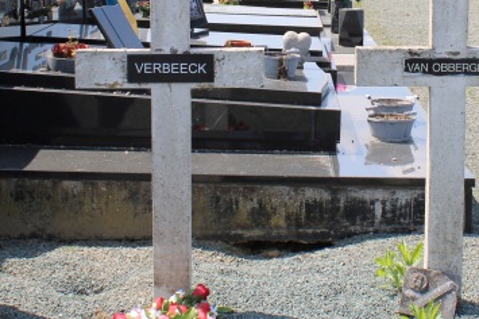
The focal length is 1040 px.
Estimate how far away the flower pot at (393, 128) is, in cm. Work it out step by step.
Opposite edges: (366, 120), (414, 121)
True size ≈ 33.7 cm
Apparent size = √((414 − 366)² + (121 − 120)²) = 48 px
Distance from the camera = focal length × true size / apparent size = 1040 × 33.7 / 48 = 730.2 cm
